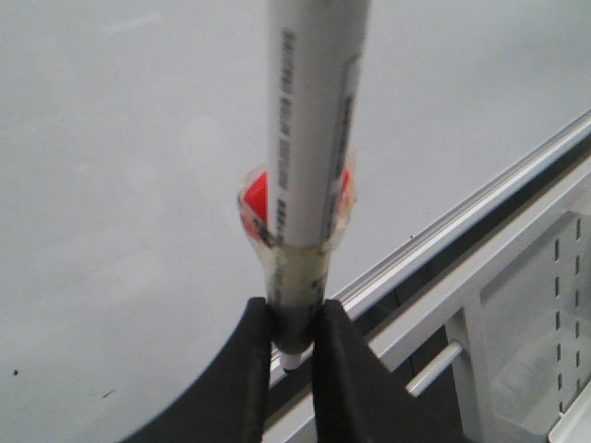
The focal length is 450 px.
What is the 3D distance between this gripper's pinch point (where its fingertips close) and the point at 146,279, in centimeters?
9.2

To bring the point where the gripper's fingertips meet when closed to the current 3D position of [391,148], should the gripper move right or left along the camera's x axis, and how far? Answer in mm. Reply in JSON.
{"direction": "right", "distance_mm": 54}

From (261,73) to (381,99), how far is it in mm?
75

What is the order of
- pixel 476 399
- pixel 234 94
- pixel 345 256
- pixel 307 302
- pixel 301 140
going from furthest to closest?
1. pixel 476 399
2. pixel 345 256
3. pixel 234 94
4. pixel 307 302
5. pixel 301 140

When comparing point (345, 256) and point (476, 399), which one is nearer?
point (345, 256)

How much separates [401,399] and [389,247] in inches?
7.91

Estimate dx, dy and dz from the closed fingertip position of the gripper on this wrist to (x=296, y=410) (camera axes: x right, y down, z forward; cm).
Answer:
(0.1, 8.2, 13.8)

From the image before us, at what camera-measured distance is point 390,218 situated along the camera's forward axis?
265 mm

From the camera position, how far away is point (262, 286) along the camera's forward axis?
220 mm

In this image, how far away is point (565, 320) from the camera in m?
0.47

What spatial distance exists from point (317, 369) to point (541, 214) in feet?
1.07

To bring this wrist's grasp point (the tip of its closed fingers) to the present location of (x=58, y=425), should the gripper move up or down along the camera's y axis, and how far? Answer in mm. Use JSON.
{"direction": "down", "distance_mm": 52}

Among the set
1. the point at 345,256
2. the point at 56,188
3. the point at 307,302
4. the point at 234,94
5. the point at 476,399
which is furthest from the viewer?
the point at 476,399

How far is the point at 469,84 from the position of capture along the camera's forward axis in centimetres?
28.4

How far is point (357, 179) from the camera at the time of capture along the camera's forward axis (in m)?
0.24

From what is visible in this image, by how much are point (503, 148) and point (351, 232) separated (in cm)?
14.8

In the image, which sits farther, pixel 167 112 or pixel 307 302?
pixel 167 112

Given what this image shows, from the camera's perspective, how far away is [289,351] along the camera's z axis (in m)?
0.11

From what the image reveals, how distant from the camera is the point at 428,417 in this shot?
68 mm

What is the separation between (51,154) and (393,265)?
19.1 centimetres

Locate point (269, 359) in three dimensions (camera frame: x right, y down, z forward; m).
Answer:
(-0.005, 0.031, 0.090)

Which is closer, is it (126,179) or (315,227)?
(315,227)

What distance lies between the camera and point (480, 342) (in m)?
0.35

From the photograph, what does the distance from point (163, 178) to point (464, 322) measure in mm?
248

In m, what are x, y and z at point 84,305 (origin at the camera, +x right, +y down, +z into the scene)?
(-0.080, 0.039, 0.173)

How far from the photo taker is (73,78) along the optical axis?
0.515 ft

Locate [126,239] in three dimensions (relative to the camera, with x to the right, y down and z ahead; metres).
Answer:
(-0.066, 0.014, 0.178)
